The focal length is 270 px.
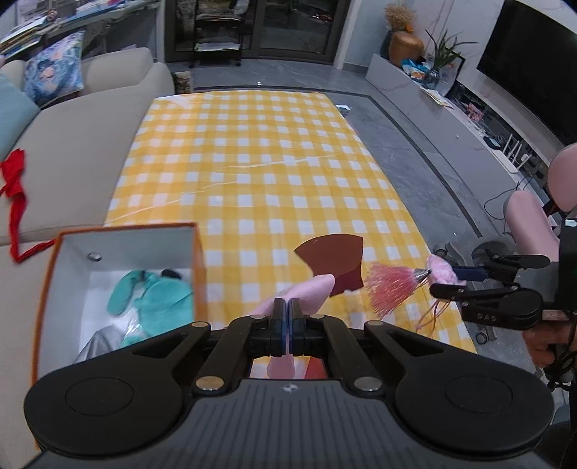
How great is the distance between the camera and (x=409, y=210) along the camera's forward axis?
118.2 centimetres

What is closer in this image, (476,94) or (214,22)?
(476,94)

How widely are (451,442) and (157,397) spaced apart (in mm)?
66

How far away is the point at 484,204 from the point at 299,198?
4.675ft

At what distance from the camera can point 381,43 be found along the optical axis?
2.012m

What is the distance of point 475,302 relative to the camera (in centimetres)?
20.7

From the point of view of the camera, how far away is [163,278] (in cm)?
35.2

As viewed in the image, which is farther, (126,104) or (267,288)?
(126,104)

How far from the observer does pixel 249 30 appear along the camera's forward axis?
6.064 feet

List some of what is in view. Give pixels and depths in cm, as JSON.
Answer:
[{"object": "beige sofa", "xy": [90, 137], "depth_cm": 54.6}, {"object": "yellow-checked table", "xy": [252, 162], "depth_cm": 56.9}]

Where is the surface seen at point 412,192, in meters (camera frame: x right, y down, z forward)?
(0.629, -0.248, 1.268)

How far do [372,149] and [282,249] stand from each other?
48.25 inches

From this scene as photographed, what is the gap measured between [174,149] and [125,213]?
0.204 metres

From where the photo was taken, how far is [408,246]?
20.03 inches

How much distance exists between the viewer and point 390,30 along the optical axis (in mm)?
1770

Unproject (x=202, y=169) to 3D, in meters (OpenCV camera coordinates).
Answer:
(-0.183, -0.149, 0.531)

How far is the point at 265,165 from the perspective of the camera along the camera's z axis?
1.871 ft

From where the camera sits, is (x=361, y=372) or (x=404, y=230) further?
(x=404, y=230)
